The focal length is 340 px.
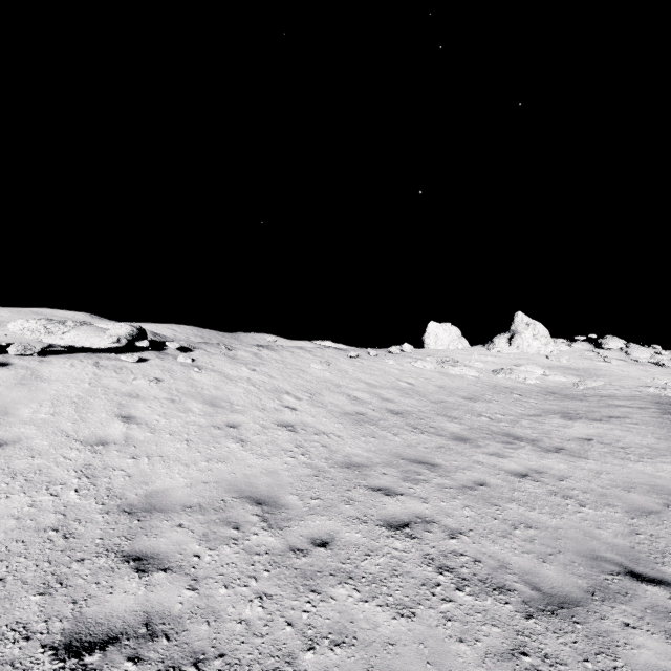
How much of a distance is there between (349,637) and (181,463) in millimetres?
4397

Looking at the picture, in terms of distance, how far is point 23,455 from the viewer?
18.9 feet

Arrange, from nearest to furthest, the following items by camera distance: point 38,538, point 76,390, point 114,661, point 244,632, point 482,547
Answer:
point 114,661 < point 244,632 < point 38,538 < point 482,547 < point 76,390

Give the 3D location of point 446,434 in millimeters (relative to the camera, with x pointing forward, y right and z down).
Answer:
(10312, 3400, 3045)

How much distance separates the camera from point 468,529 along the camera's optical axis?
5609 mm

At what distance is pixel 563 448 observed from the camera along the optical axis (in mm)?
9758

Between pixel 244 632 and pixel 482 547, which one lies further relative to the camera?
pixel 482 547

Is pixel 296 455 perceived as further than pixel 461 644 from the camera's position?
Yes

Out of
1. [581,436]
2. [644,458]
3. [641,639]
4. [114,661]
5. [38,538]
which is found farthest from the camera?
[581,436]

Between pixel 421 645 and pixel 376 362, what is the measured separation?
45.9 feet

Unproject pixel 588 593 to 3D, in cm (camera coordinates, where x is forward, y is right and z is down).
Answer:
(441, 333, 340)

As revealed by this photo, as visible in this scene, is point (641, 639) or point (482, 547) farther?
point (482, 547)

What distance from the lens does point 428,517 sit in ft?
19.2

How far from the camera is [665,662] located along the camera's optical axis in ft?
11.5

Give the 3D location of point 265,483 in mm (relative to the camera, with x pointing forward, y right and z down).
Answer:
(6363, -1322, 2814)

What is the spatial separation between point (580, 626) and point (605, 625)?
33 cm

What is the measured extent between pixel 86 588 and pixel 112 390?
5985 mm

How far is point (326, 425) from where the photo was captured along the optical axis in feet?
30.8

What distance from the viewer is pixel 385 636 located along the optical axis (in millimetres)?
3596

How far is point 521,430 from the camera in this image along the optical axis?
1111 centimetres

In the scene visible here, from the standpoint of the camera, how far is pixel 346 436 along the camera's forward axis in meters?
8.98

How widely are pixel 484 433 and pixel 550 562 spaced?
19.2 feet

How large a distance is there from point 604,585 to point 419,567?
8.25ft
